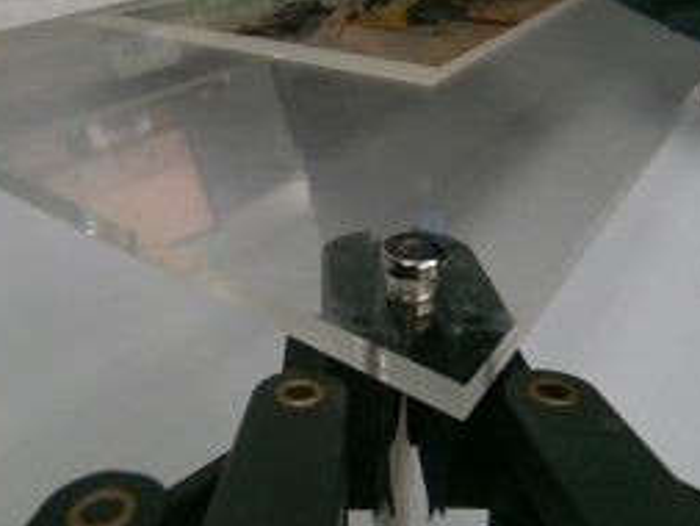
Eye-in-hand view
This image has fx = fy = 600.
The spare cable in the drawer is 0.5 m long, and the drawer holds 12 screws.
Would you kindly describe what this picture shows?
A dark gripper with brass-coloured rings on its joints is at the corner of a clear panel with a shiny silver cylindrical piece on it, and part of a colourful picture is visible at the top.
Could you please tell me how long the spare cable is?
0.5 m
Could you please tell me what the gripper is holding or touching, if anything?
The gripper's jaws are at the corner of a clear, transparent panel.
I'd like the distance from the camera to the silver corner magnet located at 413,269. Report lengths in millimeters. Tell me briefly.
The silver corner magnet located at 413,269 lies at roughly 86 mm from the camera.
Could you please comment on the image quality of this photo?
The photo is rather soft and grainy, with muted lighting and some reflections on the clear surface.
